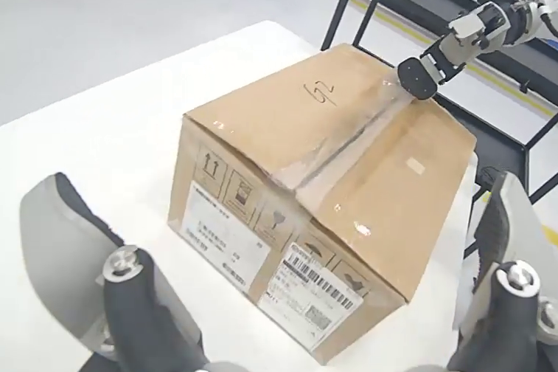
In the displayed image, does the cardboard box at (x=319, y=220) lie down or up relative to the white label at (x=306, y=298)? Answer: Up
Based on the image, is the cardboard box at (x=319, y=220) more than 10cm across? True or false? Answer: True
